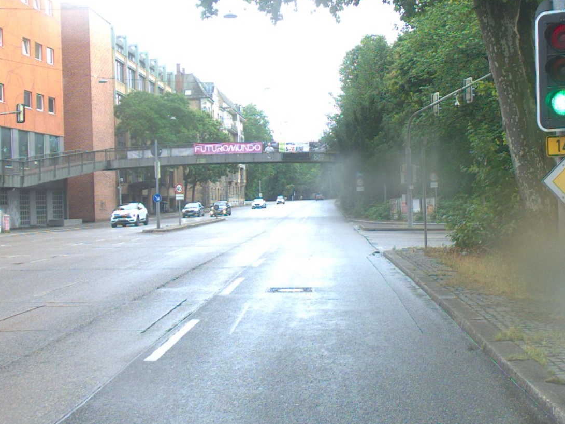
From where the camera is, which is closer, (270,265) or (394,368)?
(394,368)

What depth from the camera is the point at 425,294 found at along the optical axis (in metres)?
13.3

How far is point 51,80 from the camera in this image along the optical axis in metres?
71.0

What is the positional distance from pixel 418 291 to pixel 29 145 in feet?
191

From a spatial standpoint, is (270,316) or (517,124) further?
(517,124)

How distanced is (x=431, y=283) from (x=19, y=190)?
56.1 meters

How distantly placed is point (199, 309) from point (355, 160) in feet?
171

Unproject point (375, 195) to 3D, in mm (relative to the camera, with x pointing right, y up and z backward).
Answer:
(7147, 1192, -64130)

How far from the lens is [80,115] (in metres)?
78.6

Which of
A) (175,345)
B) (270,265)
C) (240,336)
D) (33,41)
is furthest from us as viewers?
(33,41)

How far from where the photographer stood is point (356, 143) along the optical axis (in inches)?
2474

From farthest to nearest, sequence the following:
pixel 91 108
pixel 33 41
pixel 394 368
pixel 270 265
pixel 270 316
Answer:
pixel 91 108
pixel 33 41
pixel 270 265
pixel 270 316
pixel 394 368

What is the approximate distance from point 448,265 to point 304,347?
9.19 meters

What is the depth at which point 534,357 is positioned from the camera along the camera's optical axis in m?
7.53

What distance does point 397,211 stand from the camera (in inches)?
2205

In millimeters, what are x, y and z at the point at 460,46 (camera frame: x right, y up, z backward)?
(11045, 9763, -51123)

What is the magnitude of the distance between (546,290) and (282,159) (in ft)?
205

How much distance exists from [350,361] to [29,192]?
62660 mm

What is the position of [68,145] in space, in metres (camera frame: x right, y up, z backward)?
(-19.85, 5.83, -78.65)

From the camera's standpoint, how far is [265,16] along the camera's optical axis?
25578mm

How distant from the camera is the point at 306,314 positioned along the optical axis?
11441mm

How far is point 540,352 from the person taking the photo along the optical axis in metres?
7.55

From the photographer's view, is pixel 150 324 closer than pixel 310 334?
No
